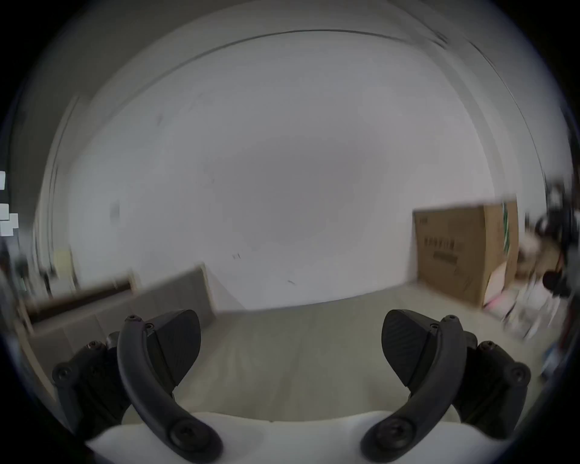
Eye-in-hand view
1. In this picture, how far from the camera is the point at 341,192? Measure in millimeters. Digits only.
1047
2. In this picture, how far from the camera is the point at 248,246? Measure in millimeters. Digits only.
1077
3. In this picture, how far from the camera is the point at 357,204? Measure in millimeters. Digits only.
1050
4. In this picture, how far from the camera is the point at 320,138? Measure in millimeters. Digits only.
1023
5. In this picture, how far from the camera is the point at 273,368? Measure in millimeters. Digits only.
487
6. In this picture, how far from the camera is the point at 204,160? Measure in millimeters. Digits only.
1040
